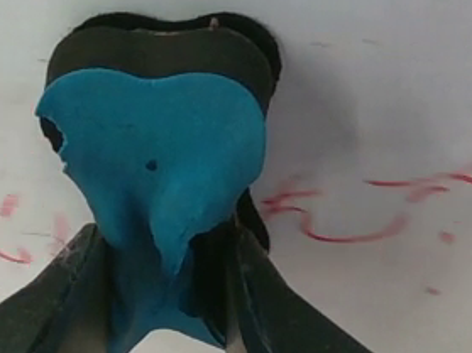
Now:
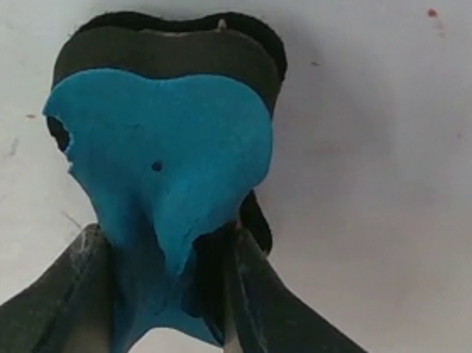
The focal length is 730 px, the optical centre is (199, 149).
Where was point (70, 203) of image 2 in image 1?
hidden
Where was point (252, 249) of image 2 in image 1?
on the gripper
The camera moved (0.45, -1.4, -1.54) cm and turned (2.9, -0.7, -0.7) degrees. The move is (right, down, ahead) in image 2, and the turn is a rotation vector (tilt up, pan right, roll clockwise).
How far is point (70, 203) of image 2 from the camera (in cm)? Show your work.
Same point in image 1: hidden, so can't triangulate
Depth by eye: about 16.4 cm
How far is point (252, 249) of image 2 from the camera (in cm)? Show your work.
Same point in image 1: it moves with the camera, so can't triangulate
Depth by eye: about 12.9 cm
